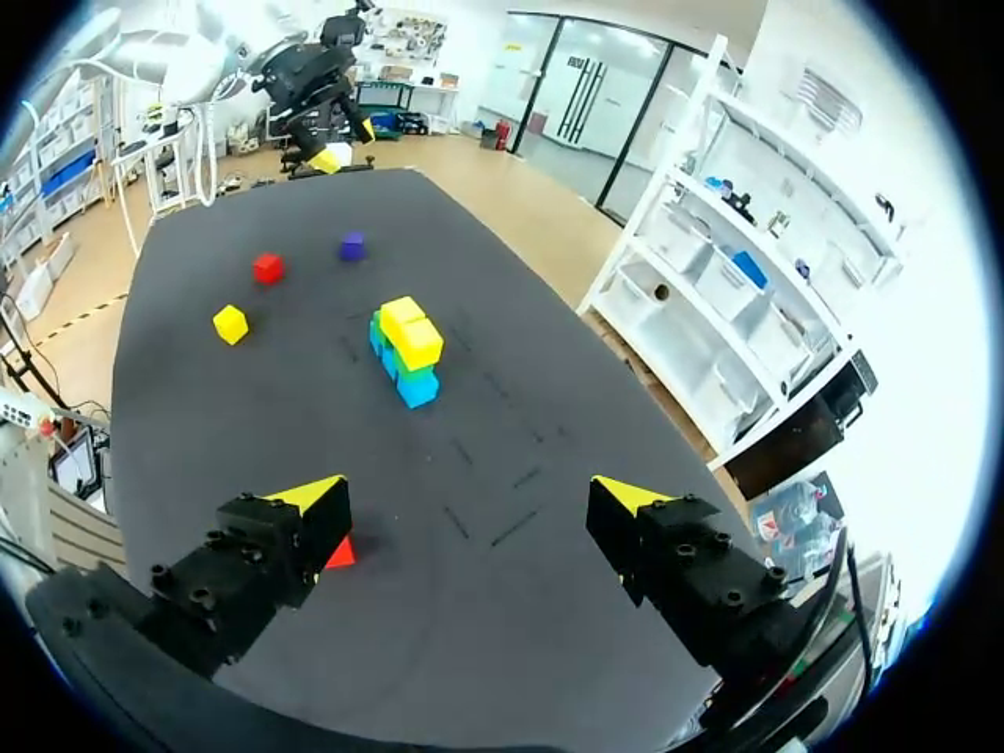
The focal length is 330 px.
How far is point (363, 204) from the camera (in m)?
0.573
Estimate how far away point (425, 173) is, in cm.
262.6
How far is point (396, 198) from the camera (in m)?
0.619
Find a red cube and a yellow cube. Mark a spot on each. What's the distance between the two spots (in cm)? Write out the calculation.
Red cube: at (270, 267), depth ≈ 37.2 cm
Yellow cube: at (419, 349), depth ≈ 27.7 cm
Gap across the image ≈ 26.1 cm
Depth gap = 37.2 − 27.7 = 9.5 cm
Distance = √(gap across the image² + depth gap²) = √(26.1² + 9.5²) = 27.8 cm
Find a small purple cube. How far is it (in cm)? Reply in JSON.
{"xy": [353, 250], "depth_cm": 44.9}
